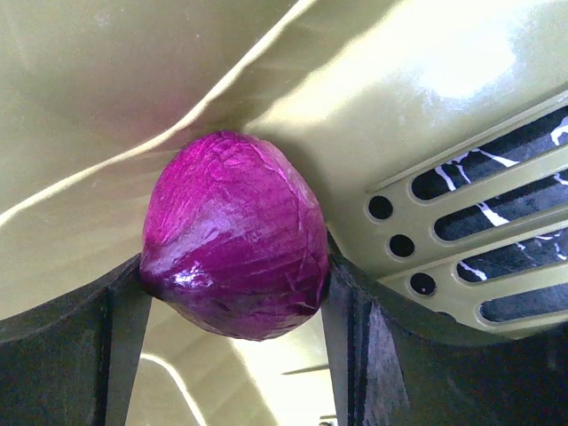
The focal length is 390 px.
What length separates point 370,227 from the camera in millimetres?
144

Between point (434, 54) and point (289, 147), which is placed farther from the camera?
point (289, 147)

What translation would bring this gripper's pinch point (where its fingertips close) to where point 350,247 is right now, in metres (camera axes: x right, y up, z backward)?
(0.043, 0.005, -0.003)

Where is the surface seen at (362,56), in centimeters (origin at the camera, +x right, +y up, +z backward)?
(2.5, 5.1, -12.6)

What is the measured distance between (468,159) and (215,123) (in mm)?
83

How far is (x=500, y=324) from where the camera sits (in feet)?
0.44

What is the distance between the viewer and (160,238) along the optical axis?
117 millimetres

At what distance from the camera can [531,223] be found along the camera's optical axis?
0.12 m

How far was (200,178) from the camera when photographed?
4.61 inches

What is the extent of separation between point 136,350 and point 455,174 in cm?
11.6

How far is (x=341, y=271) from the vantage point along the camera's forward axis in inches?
4.74

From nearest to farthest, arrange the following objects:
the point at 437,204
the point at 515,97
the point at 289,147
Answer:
the point at 515,97 → the point at 437,204 → the point at 289,147

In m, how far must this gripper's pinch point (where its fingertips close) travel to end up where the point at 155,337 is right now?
0.06

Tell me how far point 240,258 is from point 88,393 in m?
0.05

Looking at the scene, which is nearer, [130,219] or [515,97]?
[515,97]

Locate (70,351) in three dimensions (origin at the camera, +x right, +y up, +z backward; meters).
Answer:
(-0.043, -0.028, -0.074)

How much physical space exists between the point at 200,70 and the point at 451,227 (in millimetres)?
95

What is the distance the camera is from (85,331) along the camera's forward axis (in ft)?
0.27

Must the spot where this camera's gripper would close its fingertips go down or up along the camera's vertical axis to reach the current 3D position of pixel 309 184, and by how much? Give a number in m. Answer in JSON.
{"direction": "up", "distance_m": 0.030}

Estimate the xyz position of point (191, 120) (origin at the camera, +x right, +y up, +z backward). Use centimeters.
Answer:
(-3.0, 3.0, -12.3)

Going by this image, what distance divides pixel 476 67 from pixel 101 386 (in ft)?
0.43

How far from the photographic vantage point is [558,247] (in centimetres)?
11.8

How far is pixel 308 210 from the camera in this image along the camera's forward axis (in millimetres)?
122

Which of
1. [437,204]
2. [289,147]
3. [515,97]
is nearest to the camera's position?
[515,97]

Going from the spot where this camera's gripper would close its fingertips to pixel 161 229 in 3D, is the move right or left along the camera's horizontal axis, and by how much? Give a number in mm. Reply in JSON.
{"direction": "left", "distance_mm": 20}

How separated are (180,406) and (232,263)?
9.8 cm

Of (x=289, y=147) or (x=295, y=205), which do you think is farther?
(x=289, y=147)
